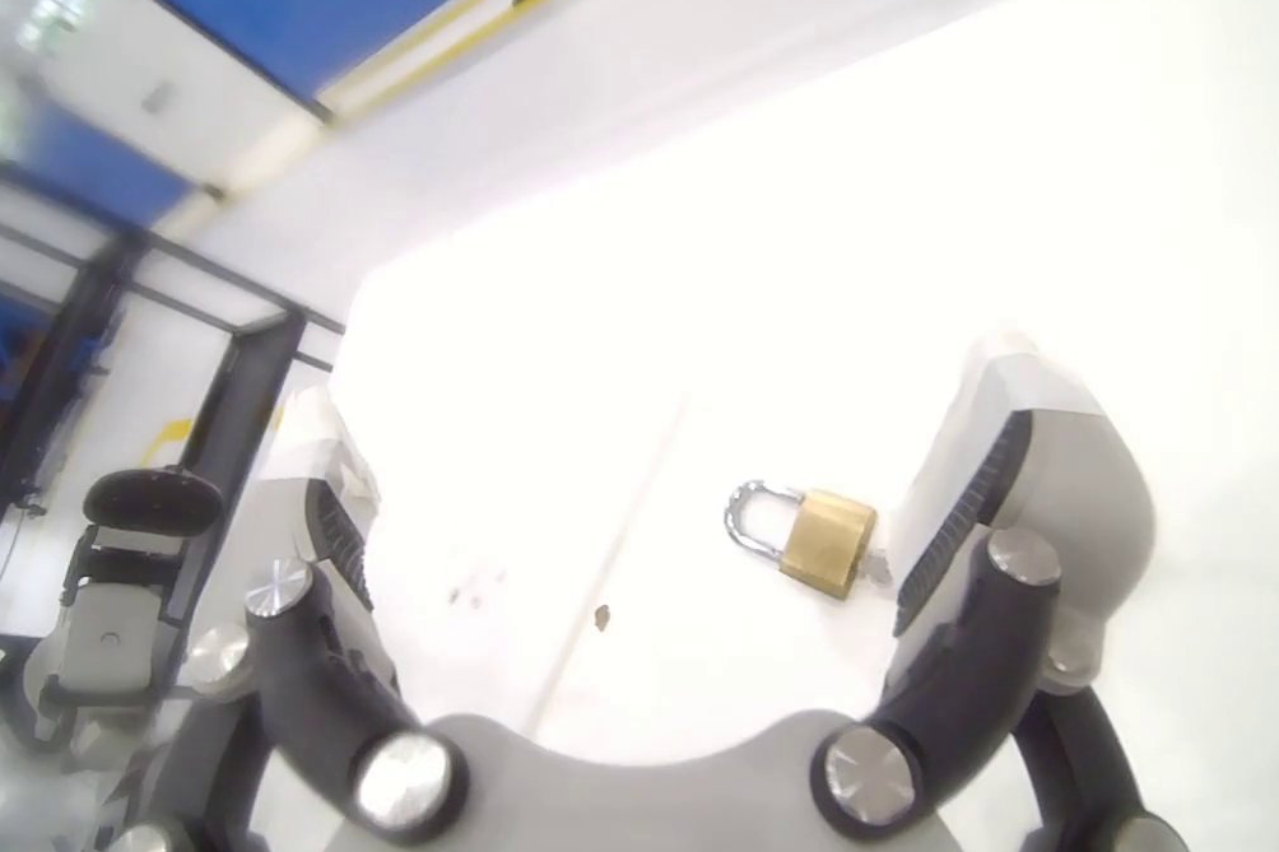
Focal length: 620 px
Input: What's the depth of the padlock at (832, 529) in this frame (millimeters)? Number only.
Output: 288
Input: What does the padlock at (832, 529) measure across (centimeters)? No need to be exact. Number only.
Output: 4
